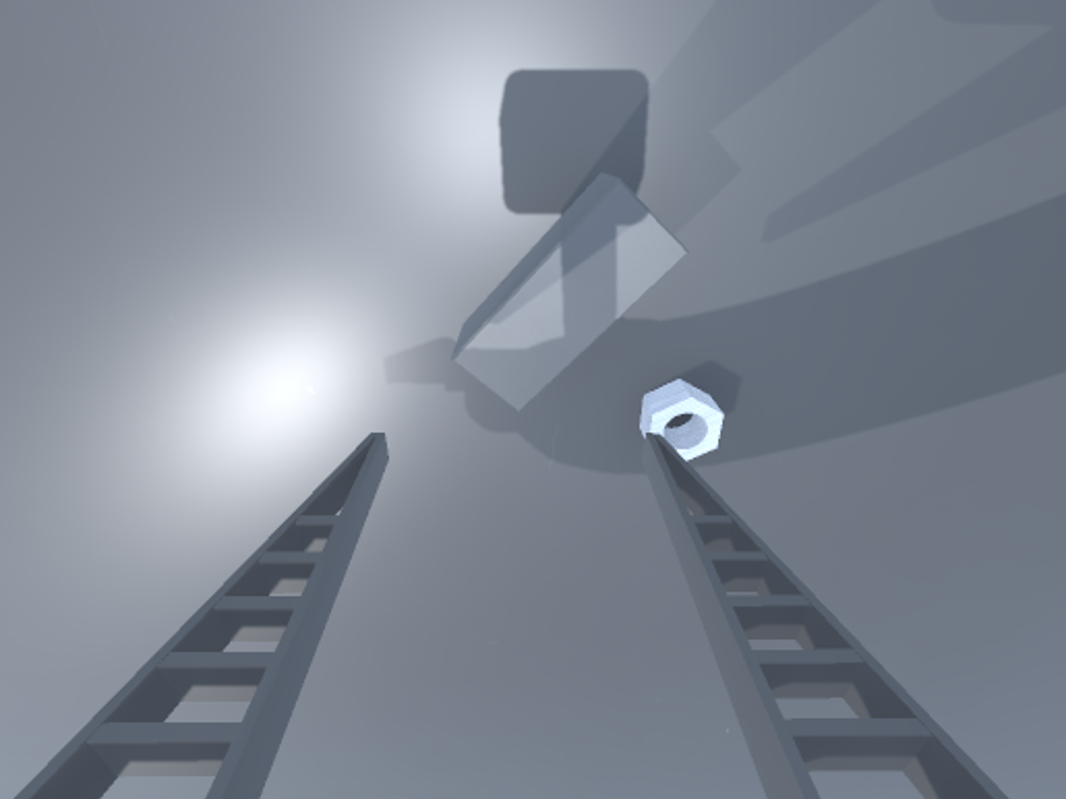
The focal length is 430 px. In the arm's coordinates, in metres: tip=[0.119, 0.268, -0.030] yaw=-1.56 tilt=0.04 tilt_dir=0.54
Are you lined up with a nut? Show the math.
Nut: at (690, 431)
Where the gripper would land: (518, 377)
Gap right in the image ≈ 0.067 m
Gap up in the image ≈ -0.037 m
Image right, in the arm's axes = (cos(yaw), sin(yaw)) = (cos(-1.56), sin(-1.56)) = (0.011, -1.000)
Image up, in the arm's axes = (-sin(yaw), cos(yaw)) = (1.000, 0.011)
Move = gap right × image right + gap up × image up = 0.067 × (0.011, -1.000) + (-0.037) × (1.000, 0.011) = (-0.036, -0.067) m
New position = tip + move = (0.119, 0.268) + (-0.036, -0.067) = (0.083, 0.201) m
Length of the move = √((-0.036)² + (-0.067)²) = 0.076 m
Lined up (within 0.02 m)? 0.076 ≥ 0.02, so no
